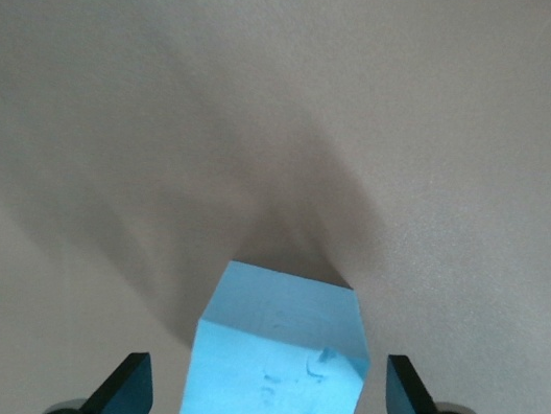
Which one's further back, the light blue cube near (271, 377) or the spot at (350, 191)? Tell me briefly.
I think the spot at (350, 191).
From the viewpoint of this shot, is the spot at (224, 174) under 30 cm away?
yes
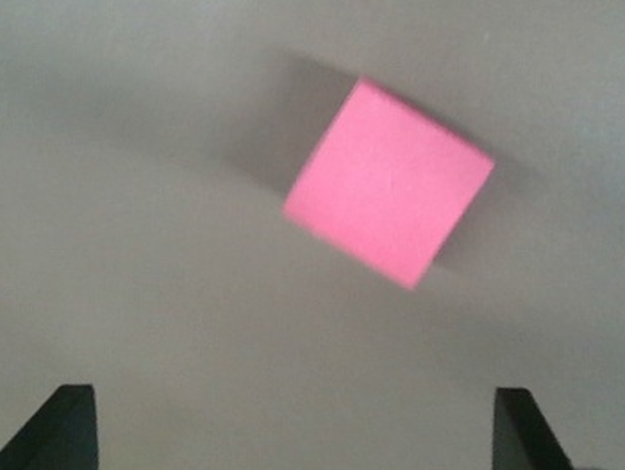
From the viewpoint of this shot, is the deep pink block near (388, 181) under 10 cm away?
no
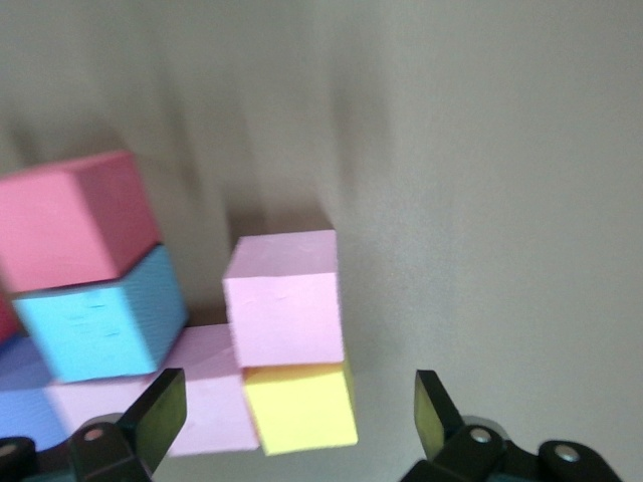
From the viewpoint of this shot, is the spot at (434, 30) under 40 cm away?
yes
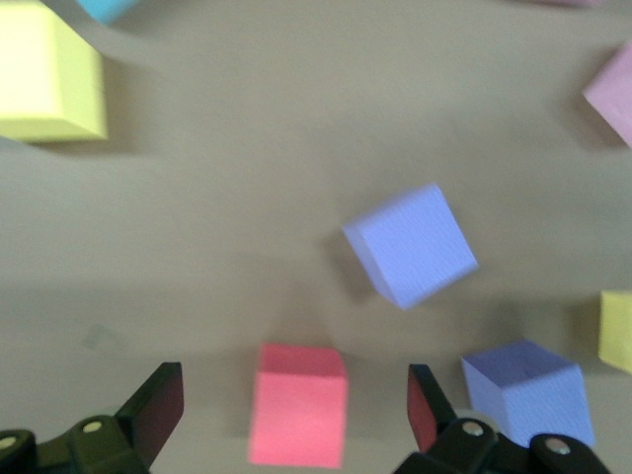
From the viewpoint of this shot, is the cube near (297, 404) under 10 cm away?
no
